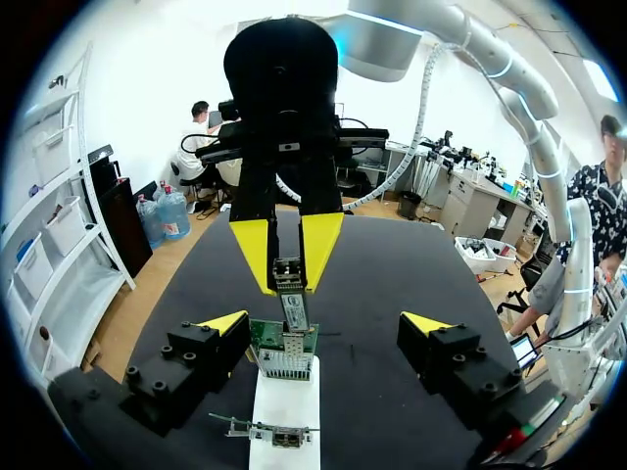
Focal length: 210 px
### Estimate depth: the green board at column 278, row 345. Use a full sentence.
The depth of the green board at column 278, row 345 is 15.5 cm.

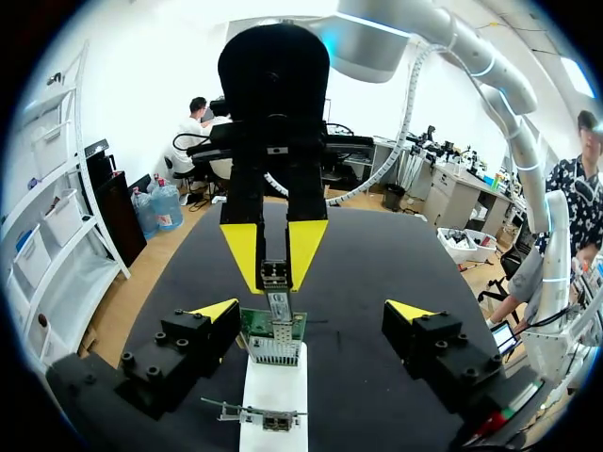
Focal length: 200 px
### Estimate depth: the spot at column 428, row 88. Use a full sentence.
The depth of the spot at column 428, row 88 is 191.1 cm.

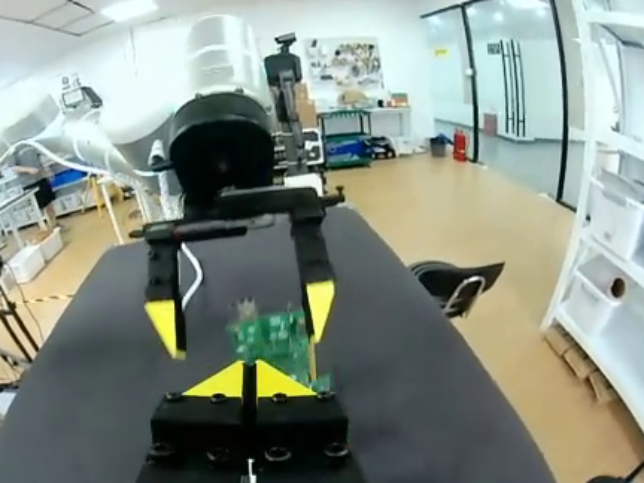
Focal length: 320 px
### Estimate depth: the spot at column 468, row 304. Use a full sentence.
The depth of the spot at column 468, row 304 is 96.0 cm.

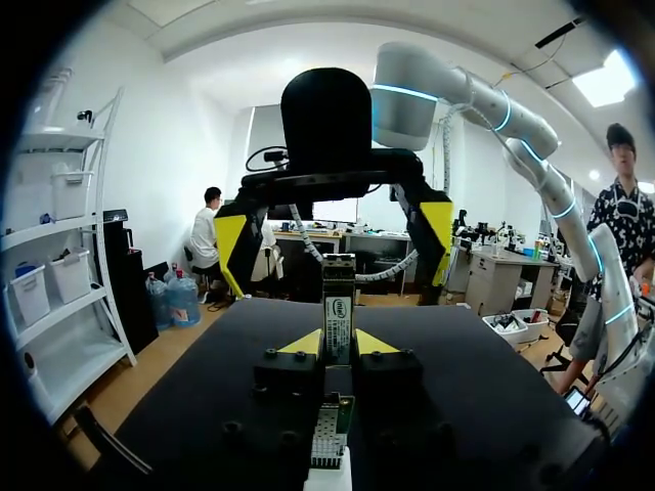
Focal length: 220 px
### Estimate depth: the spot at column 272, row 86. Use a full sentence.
The depth of the spot at column 272, row 86 is 208.1 cm.

